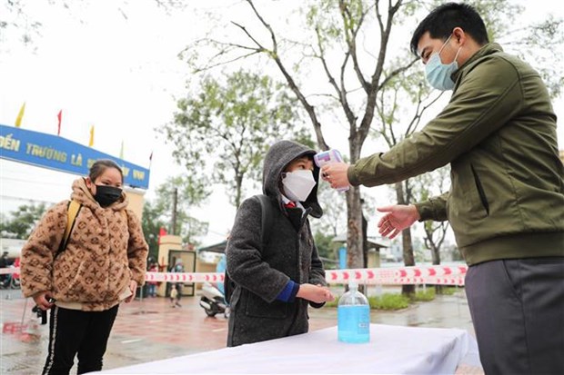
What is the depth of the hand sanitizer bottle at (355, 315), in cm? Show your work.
Edge pixels: (353, 281), (353, 343)
Real size ≈ 25.7 cm
Apparent size = 343 - 281 = 62 px
Focal length ≈ 420 px
Depth = focal length * real size / apparent size = 420 * 25.7 / 62 = 174.1 cm
